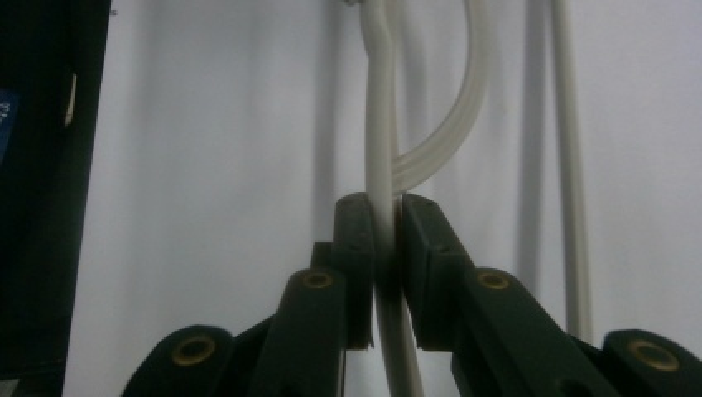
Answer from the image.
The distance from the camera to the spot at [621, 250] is one hundred sixty millimetres.
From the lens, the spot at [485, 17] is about one hundred seventy-six millimetres away.
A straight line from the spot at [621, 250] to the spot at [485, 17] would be one hundred twenty-six millimetres long.
